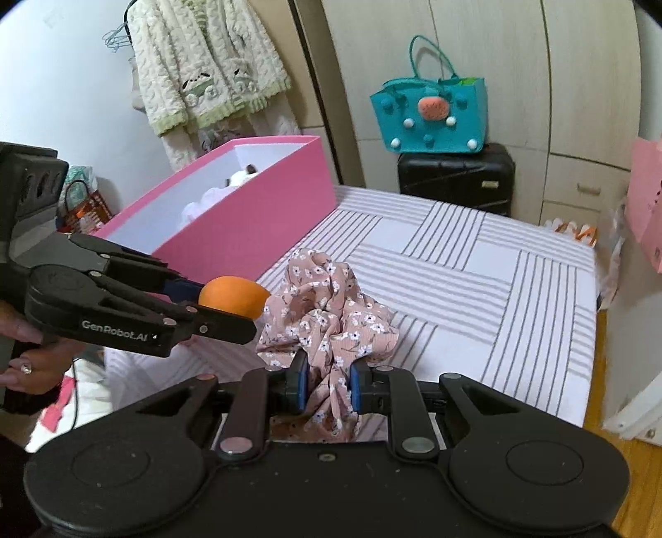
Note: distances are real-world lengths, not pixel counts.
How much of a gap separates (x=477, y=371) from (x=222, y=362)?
231 millimetres

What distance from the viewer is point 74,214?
0.988 m

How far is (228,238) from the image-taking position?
307mm

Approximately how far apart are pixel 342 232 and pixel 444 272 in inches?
5.69

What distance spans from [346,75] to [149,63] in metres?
0.670

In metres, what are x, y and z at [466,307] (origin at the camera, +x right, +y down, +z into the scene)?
(0.130, 0.019, 0.265)

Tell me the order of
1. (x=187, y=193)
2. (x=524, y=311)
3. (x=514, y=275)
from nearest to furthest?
(x=524, y=311), (x=514, y=275), (x=187, y=193)

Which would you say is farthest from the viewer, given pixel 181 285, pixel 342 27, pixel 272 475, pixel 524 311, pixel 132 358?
pixel 342 27

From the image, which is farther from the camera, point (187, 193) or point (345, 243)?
point (187, 193)

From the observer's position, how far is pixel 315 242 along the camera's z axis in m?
0.388

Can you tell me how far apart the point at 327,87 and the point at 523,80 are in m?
0.681

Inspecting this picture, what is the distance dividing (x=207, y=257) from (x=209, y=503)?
279 millimetres

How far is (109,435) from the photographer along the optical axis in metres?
0.051

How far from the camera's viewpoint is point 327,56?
86.6cm

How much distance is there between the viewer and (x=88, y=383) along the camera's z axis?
61.8 centimetres

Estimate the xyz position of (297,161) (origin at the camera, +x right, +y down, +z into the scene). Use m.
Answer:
(-0.034, -0.150, 0.347)

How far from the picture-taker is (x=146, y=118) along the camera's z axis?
1219 mm

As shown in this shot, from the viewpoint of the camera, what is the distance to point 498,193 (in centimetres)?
74.7

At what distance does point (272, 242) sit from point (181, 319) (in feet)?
0.720

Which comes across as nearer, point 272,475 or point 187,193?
point 272,475

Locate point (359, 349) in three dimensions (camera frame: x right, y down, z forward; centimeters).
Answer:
(1.4, 2.5, 12.5)

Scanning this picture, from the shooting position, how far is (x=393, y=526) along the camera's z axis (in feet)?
0.122
